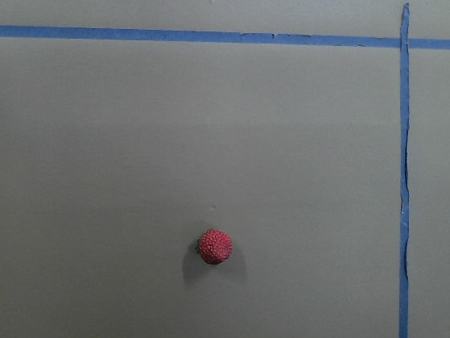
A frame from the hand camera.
Is the strawberry's width bigger than 17 mm? -> Yes.
